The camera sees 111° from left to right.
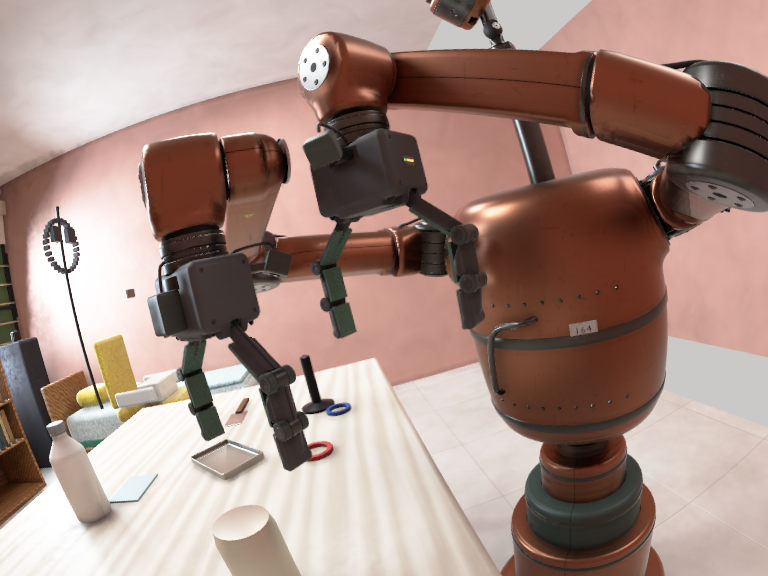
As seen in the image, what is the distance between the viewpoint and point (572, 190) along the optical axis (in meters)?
0.53

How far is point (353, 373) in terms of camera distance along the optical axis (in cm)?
139.0

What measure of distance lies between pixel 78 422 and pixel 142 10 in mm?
3118

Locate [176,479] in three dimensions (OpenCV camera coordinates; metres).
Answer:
(-0.483, 0.446, 0.757)

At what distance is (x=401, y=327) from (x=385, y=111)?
3.19m

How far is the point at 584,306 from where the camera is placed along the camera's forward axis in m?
0.54

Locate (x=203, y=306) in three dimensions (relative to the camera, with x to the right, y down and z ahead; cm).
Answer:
(-14.0, 1.4, 28.5)

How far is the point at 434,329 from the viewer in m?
3.54

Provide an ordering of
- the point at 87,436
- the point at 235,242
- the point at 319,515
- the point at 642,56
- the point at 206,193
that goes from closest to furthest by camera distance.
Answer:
1. the point at 206,193
2. the point at 235,242
3. the point at 319,515
4. the point at 642,56
5. the point at 87,436

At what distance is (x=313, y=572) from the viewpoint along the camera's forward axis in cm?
43.3

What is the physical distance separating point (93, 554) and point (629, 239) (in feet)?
3.47

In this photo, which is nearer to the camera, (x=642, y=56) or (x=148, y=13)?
(x=148, y=13)

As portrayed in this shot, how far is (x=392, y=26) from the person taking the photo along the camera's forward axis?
2694 millimetres

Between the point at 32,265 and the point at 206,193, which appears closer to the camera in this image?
the point at 206,193

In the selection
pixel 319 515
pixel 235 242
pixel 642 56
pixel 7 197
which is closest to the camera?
pixel 235 242

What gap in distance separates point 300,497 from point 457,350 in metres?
3.07

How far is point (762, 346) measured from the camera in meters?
1.79

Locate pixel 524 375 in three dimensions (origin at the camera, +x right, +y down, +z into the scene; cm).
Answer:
(23.8, 14.8, 62.9)

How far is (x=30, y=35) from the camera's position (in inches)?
51.37

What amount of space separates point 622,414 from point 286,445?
57.2 cm

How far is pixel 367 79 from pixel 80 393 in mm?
3706

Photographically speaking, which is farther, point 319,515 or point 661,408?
point 661,408

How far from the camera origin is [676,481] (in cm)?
121.6
